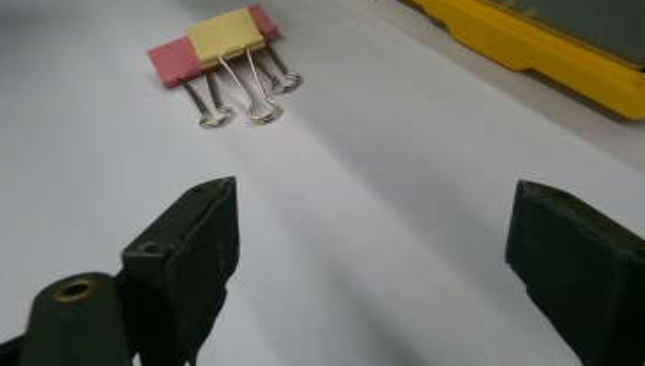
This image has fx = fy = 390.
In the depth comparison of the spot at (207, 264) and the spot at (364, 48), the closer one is the spot at (207, 264).
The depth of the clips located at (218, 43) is 0.24 m.
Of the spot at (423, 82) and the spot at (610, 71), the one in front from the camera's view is the spot at (610, 71).
